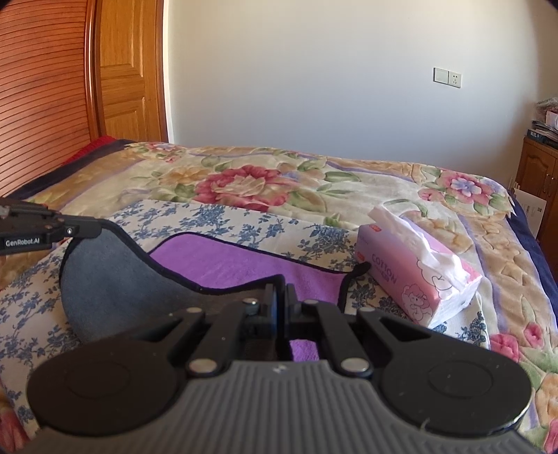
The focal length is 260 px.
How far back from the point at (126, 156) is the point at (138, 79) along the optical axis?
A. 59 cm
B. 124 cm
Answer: A
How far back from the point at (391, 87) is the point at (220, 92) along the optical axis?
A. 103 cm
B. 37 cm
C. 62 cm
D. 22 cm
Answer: B
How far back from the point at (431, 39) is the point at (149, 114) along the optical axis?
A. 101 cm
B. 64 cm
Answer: B
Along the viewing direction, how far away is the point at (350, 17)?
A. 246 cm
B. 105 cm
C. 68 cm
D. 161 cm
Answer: B
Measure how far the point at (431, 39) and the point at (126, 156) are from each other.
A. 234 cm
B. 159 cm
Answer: B
